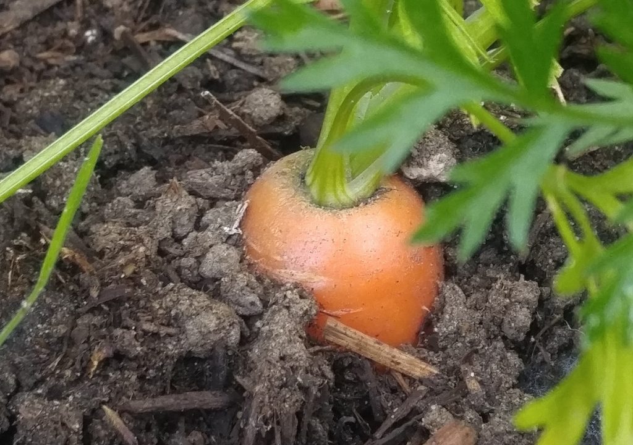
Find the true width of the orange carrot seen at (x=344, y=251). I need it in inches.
About 1.4 in
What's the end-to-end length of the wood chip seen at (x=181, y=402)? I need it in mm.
About 22 mm
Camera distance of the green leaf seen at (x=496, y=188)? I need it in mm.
About 154 mm
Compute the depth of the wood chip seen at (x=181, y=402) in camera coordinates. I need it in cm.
About 20.8 cm
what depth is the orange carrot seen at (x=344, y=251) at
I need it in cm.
About 21.3 cm
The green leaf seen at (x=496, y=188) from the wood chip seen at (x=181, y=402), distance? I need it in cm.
About 8.4 cm
